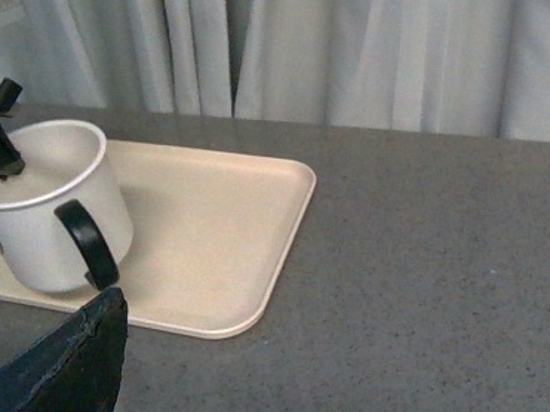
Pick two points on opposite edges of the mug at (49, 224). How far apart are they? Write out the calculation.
Actual size ≈ 12.5 cm
Edges: (20, 130), (70, 291)
Apparent size = √((70 − 20)² + (291 − 130)²) = 169 px
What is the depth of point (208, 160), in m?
0.604
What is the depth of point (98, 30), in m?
0.679
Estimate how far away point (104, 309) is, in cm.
9.0
